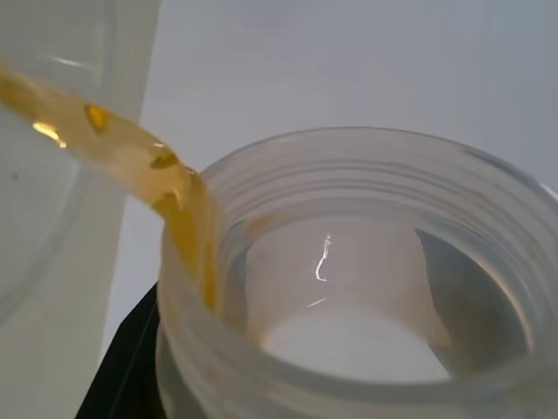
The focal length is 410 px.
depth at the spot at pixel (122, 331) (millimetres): 71
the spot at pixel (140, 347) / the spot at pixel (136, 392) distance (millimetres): 7
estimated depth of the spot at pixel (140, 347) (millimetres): 69
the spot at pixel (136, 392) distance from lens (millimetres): 65
